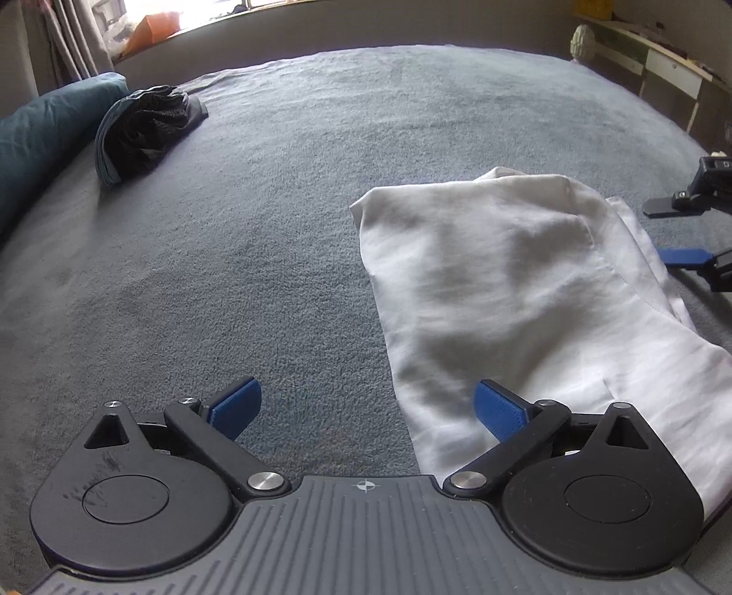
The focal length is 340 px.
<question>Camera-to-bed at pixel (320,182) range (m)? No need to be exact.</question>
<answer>0.30</answer>
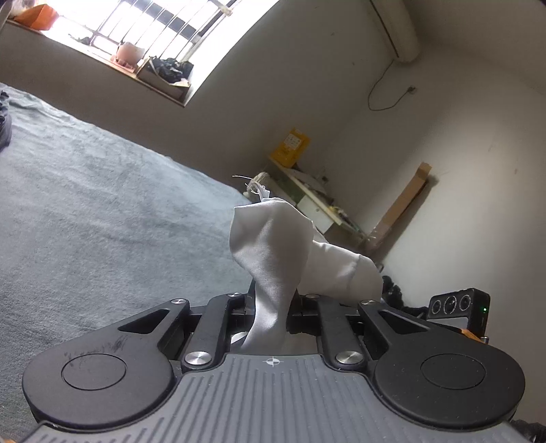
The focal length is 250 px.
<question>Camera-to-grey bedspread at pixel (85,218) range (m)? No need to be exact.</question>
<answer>0.38</answer>
